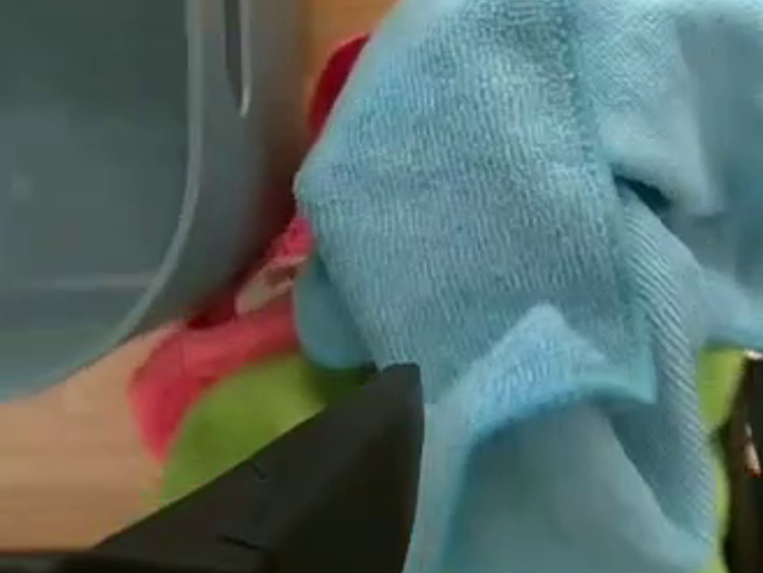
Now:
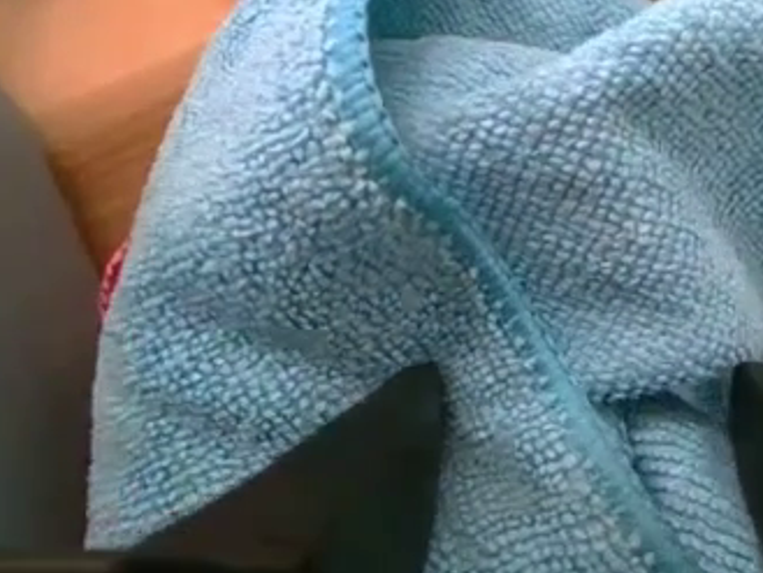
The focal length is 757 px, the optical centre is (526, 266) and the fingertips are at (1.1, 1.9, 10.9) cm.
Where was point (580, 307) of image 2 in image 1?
[622, 114]
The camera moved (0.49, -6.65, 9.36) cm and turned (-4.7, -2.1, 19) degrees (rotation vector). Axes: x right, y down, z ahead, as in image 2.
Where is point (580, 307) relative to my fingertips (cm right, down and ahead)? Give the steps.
Same point in image 1: (622, 114)
Lens distortion: small
Corrected for the turn = (622, 114) rotated by (4.7, 2.1, -19) degrees = (586, 20)
Shift in y = 20 − 307 = -287 px
Pixels from centre = 20 − 266 = -246 px
Depth = (focal length × move down − pixels from centre × move ahead) / shift = (757 × (-6.65) − (-246) × 9.36) / (-287) = (-5034.05 − (-2302.56)) / (-287) = -2731.49 / (-287) = 9.5 cm
Right of the camera = (x − centre x) × depth / focal length = (580 − 526) × 9.5 / 757 = 0.7 cm
Down from the camera = (y − centre y) × depth / focal length = (307 − 266) × 9.5 / 757 = 0.5 cm
From the fingertips = (right, down, depth) − fingertips = (0.7, 0.5, 9.5) − (1.1, 1.9, 10.9) = (-0.4, -1.4, -1.4) cm
Would the fingertips close on that exact spot? maybe
